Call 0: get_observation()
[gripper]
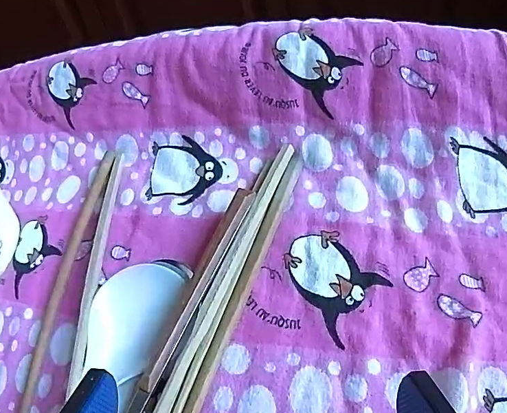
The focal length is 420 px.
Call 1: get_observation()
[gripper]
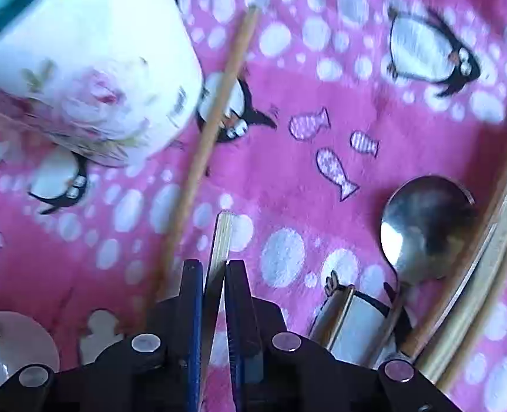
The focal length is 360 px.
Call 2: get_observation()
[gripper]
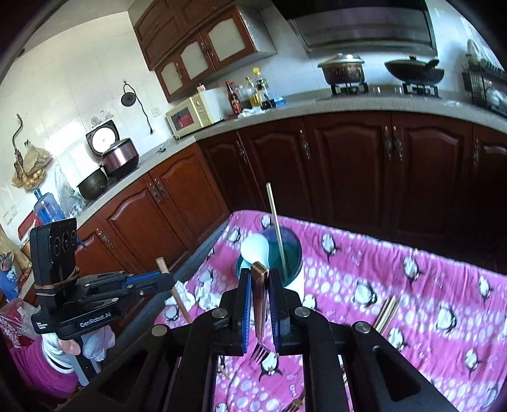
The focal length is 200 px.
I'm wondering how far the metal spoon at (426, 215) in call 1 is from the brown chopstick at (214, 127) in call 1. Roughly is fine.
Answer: about 108 millimetres
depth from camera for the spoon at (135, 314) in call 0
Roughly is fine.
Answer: about 200 millimetres
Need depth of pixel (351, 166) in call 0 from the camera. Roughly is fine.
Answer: about 244 millimetres
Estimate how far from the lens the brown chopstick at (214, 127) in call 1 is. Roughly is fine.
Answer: about 177 millimetres
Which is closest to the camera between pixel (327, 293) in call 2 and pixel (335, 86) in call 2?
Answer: pixel (327, 293) in call 2
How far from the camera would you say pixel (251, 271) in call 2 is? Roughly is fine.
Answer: about 119 millimetres
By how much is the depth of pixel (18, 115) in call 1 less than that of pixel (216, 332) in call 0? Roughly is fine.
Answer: 64 millimetres
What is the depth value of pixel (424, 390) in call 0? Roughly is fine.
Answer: about 96 millimetres
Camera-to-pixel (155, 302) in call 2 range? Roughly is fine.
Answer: about 1165 millimetres
